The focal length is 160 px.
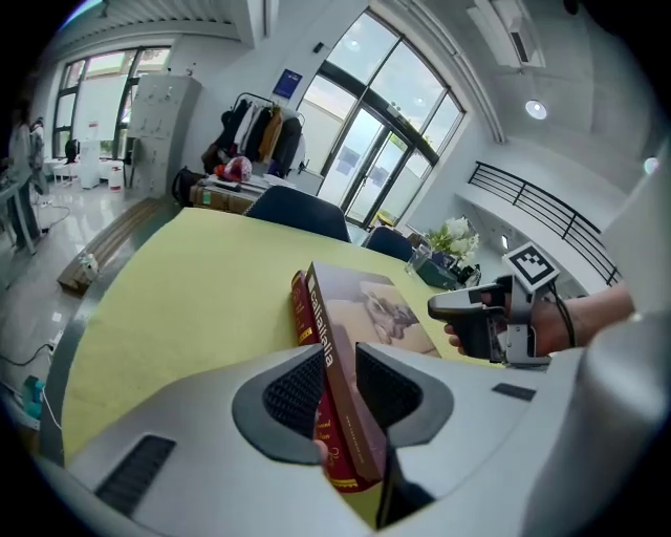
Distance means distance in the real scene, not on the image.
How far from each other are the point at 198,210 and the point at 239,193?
151.9cm

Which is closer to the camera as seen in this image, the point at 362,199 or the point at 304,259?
the point at 304,259

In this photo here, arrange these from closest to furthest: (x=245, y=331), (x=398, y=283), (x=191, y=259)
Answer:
1. (x=245, y=331)
2. (x=191, y=259)
3. (x=398, y=283)

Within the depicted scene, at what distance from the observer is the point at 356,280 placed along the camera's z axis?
0.811 feet

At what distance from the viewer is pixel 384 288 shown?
0.865 ft

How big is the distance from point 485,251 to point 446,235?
7.698 metres

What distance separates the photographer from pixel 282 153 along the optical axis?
193.0cm

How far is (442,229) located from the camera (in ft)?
1.724

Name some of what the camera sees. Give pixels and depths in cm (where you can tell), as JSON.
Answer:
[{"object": "railed balcony", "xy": [544, 205]}, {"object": "red book", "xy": [307, 314], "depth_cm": 19.4}]

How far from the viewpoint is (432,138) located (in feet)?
9.747

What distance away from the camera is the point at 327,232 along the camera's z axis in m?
0.565

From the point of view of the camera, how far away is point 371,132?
266.2cm

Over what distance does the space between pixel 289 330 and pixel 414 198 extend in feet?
15.317

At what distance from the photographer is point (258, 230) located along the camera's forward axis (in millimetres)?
379

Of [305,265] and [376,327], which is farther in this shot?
[305,265]

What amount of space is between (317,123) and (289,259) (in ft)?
10.617

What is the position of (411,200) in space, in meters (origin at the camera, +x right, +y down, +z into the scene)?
(2.021, -1.807, 3.956)

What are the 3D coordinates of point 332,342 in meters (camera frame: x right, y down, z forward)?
(-0.005, 0.077, 0.152)
